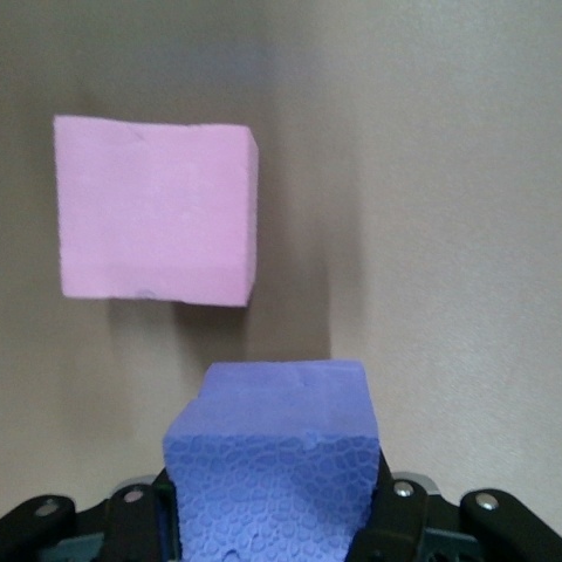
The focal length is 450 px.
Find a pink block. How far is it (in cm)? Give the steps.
Pixel: (158, 198)
Opposite edges: (149, 298), (159, 125)
Size in the image = √((159 - 149)² + (298 - 125)²) = 173 px
Real size ≈ 5.6 cm
Distance from the camera = focal length · real size / size in the image = 450 · 5.6 / 173 = 14.6 cm
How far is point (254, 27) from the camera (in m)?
0.195
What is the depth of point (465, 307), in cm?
20.8
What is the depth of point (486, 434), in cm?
21.8
